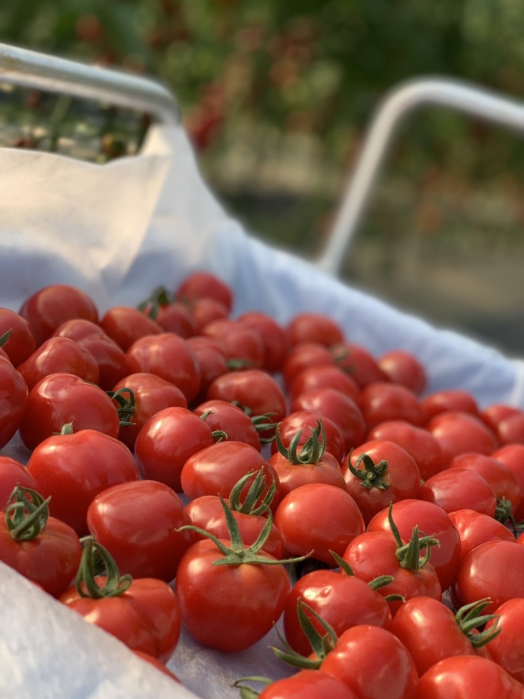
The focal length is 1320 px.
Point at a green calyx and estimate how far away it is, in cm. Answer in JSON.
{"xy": [238, 543], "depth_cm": 46.8}
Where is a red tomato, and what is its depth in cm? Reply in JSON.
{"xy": [229, 598], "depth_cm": 46.2}
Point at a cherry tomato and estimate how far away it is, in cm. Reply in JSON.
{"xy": [79, 472], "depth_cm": 49.3}
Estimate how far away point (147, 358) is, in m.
0.620
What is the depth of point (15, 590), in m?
0.425
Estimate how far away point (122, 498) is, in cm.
47.9
